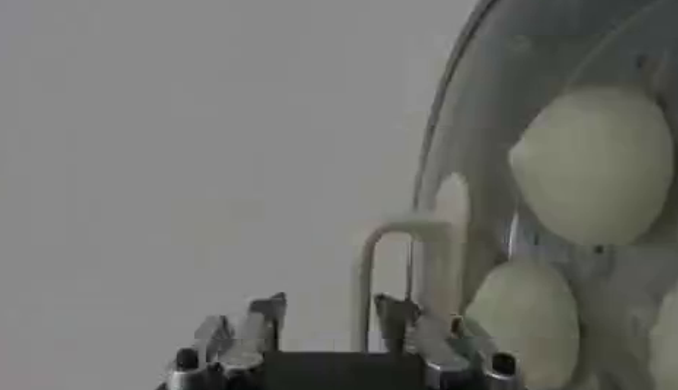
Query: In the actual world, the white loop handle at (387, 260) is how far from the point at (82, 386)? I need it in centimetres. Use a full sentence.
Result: The distance separating the white loop handle at (387, 260) and the point at (82, 386) is roughly 37.2 cm.
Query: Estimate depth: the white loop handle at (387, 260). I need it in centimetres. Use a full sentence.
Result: The camera sees the white loop handle at (387, 260) at a depth of 54.9 cm.
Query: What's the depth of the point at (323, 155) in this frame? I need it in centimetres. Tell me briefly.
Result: The depth of the point at (323, 155) is 53.5 cm.
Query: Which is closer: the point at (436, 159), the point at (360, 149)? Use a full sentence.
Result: Between the point at (436, 159) and the point at (360, 149), the one closer to the camera is the point at (436, 159).
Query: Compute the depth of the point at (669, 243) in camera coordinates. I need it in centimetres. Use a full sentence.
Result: From the lens, the point at (669, 243) is about 21.4 cm away.
